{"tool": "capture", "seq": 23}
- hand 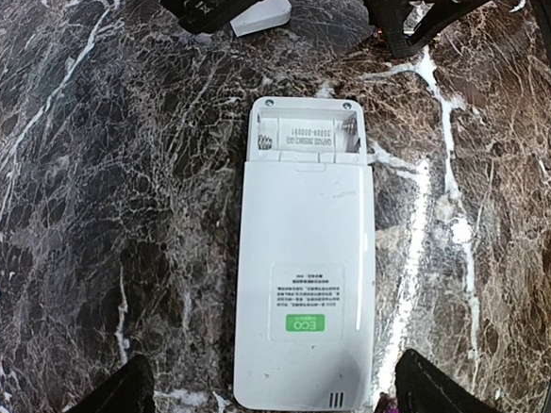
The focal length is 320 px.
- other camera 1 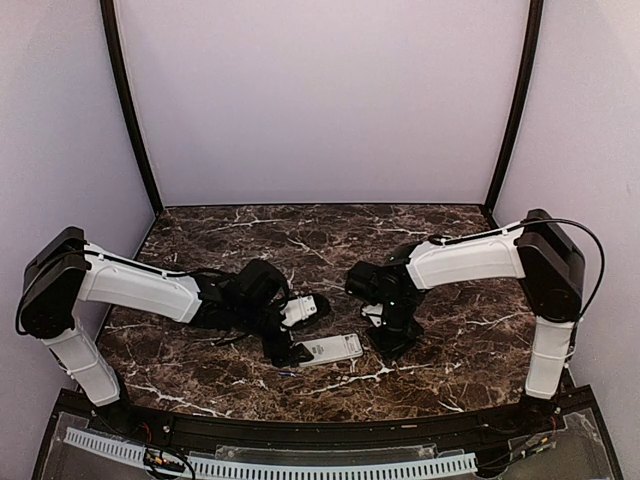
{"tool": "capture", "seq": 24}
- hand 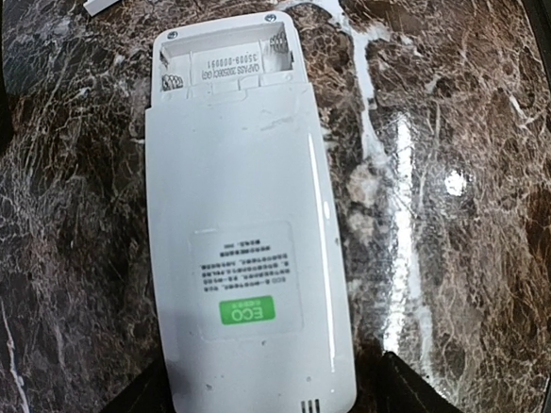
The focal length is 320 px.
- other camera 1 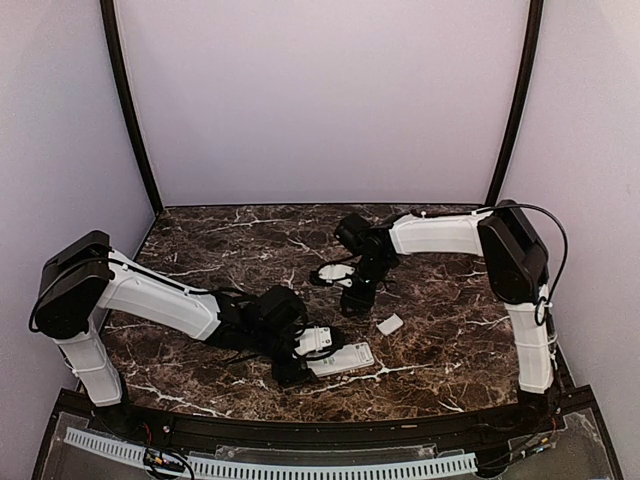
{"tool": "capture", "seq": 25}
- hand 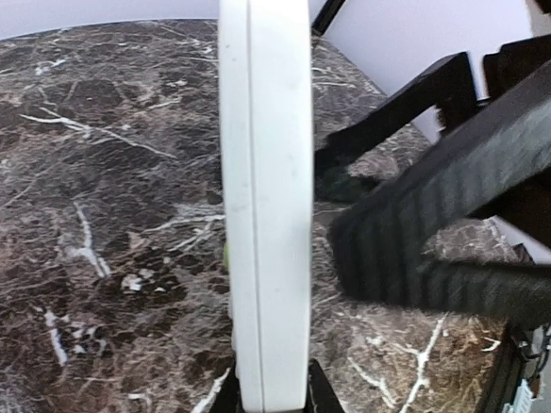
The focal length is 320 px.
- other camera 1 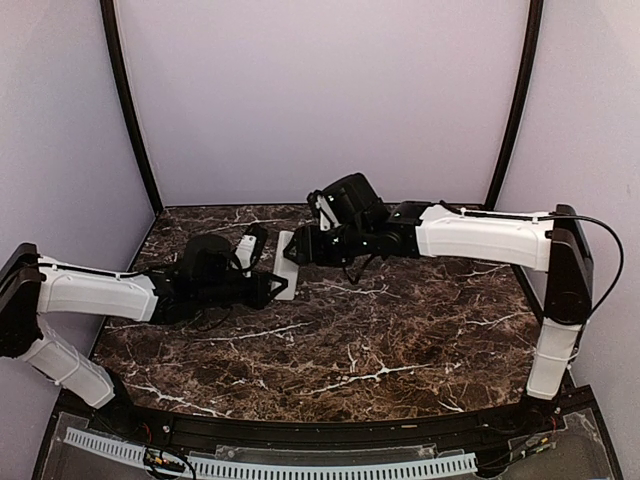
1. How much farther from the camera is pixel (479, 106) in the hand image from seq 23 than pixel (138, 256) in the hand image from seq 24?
5.4 centimeters.
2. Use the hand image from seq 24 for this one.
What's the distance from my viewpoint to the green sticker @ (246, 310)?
~8.4 centimeters.
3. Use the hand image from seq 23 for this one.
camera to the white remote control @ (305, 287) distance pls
~12.1 centimeters.
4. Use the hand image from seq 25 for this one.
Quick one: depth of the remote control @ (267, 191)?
~5.1 centimeters.
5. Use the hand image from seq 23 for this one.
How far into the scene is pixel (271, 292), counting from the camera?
~12.2 centimeters.
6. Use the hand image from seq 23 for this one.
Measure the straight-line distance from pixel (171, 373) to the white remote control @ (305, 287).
~7.5 centimeters.
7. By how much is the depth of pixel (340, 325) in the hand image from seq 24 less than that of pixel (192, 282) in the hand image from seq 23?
5.6 centimeters.
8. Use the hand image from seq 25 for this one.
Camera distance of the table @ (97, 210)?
~23.5 centimeters.
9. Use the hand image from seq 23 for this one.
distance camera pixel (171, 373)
~12.9 centimeters.
